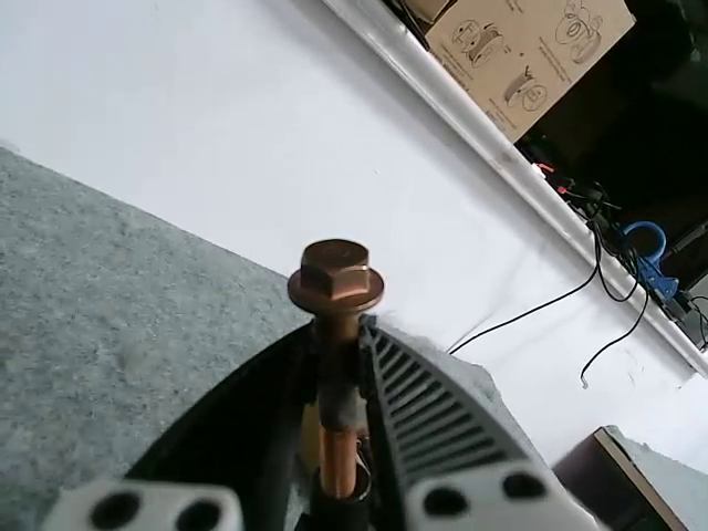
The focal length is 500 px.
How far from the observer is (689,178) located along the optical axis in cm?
149.4

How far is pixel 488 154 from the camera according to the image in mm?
579

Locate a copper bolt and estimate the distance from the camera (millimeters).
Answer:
(337,277), 99 millimeters

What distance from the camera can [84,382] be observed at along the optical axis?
265 mm

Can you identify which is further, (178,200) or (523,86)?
(523,86)

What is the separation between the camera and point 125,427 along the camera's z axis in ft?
0.856

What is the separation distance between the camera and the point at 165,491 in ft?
0.247

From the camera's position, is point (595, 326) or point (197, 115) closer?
point (197, 115)

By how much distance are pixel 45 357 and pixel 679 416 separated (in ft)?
5.388

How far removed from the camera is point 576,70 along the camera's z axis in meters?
0.642

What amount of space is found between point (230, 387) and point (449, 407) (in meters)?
0.045

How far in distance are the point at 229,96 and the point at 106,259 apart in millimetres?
166

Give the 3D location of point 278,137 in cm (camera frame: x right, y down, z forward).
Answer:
(-7.0, -11.8, 45.6)

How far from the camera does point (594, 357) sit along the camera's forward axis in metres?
1.016

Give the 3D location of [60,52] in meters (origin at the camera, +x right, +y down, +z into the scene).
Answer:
(-0.210, -0.153, 0.356)

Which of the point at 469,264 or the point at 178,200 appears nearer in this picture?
the point at 178,200

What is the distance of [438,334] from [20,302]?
22.25 inches

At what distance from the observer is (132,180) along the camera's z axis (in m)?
0.432
